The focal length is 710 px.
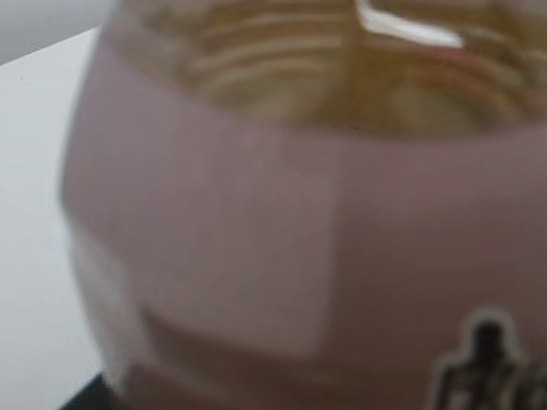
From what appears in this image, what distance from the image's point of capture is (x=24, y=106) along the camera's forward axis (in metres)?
0.419

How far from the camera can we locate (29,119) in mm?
406

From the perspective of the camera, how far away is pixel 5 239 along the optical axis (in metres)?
0.311

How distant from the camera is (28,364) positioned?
253 millimetres

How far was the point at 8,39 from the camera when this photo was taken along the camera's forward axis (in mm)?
584

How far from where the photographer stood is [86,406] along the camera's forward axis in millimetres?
93
